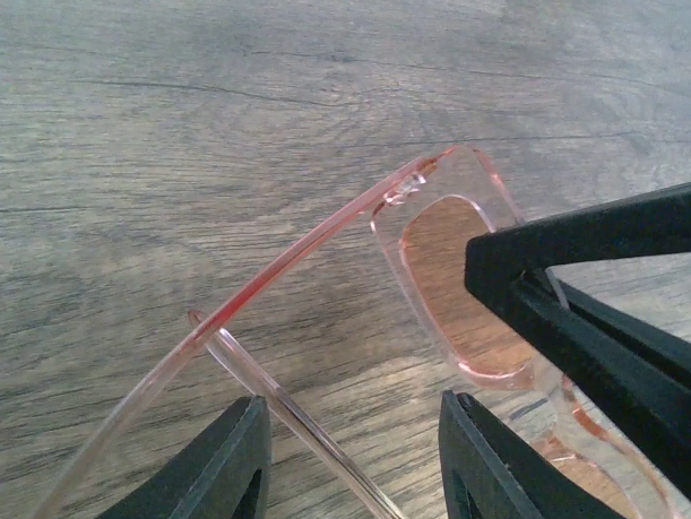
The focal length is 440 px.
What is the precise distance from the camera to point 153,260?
128 millimetres

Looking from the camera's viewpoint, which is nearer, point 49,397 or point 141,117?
point 49,397

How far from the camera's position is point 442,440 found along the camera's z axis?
9.3cm

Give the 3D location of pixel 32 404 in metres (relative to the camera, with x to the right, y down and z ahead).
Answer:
(-0.074, 0.034, 0.105)

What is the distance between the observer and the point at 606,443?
110 millimetres

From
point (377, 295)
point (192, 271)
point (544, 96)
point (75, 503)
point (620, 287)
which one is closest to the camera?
point (75, 503)

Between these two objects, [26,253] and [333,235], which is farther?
[333,235]

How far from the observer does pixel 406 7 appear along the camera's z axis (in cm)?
22.0

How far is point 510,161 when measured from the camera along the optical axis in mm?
206

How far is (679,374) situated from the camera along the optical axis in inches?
3.72

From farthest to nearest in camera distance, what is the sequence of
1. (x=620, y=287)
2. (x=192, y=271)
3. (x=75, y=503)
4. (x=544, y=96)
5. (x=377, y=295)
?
1. (x=544, y=96)
2. (x=620, y=287)
3. (x=377, y=295)
4. (x=192, y=271)
5. (x=75, y=503)

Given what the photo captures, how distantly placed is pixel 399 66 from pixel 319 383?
147 millimetres

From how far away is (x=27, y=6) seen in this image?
14.3 cm

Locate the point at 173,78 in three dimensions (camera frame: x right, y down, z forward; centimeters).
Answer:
(-6.0, -6.3, 15.3)

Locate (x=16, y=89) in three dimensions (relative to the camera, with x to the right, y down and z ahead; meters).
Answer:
(-0.097, -0.050, 0.131)

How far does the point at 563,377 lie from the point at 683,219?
52mm

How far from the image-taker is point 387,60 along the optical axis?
199 mm

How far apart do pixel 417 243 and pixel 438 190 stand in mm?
44

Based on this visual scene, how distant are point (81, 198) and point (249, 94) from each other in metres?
0.069

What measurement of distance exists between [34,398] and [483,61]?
0.769ft

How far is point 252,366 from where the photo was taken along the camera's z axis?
0.417 ft

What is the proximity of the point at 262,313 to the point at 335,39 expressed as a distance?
0.420 ft

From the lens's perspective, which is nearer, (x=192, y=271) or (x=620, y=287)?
(x=192, y=271)
